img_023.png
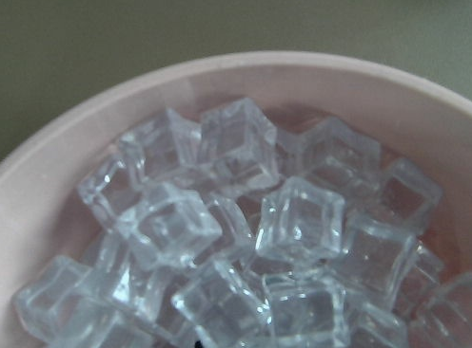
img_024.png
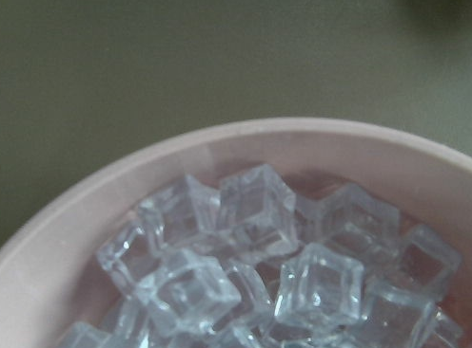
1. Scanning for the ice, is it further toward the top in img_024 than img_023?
No
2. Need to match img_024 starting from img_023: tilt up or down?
Up
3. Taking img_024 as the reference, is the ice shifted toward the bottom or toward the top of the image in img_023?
Toward the top
